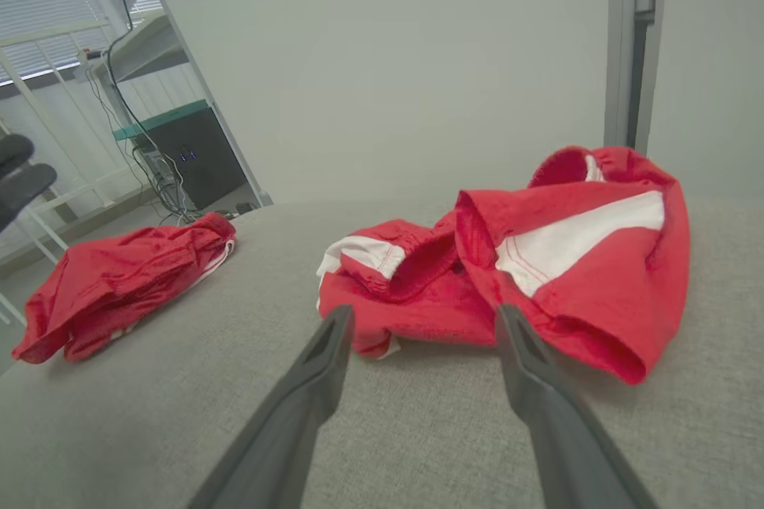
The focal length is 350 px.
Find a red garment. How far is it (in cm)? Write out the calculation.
Position in the image: (569, 248)
Opposite edges: (347, 237), (688, 271)
Apparent span = √((688 − 347)² + (271 − 237)²) = 343 px
Actual span ≈ 21.3 cm
Distance from the camera = focal length × actual span ÷ apparent span = 350 × 21.3 ÷ 343 = 21.7 cm
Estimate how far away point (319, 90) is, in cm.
76.6
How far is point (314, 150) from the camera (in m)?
0.882
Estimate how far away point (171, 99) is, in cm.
233.8
